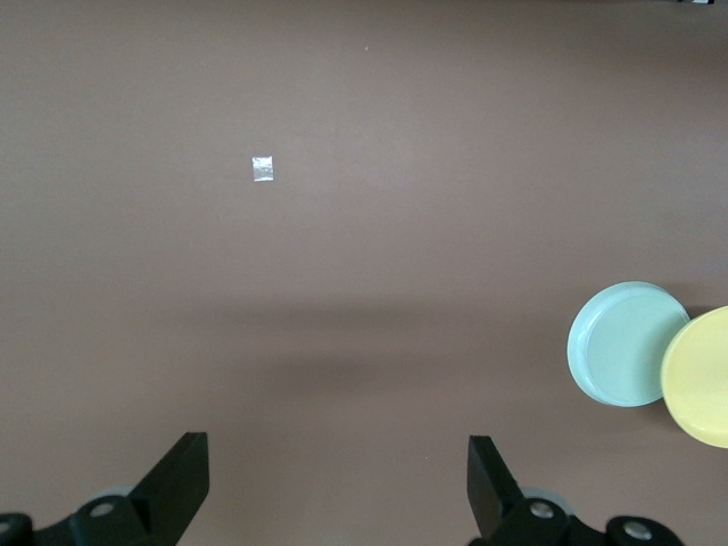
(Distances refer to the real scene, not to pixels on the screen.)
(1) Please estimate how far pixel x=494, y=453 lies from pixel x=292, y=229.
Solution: 18 in
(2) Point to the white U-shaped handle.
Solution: not in frame
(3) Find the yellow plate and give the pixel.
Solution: x=700, y=375
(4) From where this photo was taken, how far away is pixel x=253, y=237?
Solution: 22 in
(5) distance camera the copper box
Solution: copper box not visible
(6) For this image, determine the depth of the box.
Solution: box not visible
